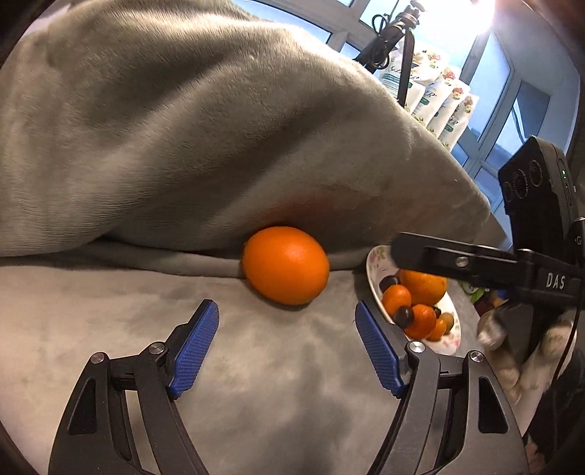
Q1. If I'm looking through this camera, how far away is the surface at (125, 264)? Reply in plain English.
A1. I'd say 14.9 cm.

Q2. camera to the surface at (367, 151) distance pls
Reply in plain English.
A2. It's roughly 15.8 cm from the lens.

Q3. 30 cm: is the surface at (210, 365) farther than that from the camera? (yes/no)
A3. No

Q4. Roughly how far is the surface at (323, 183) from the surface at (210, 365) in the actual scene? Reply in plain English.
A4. Close to 15.6 cm.

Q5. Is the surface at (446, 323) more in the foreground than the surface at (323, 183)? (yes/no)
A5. No

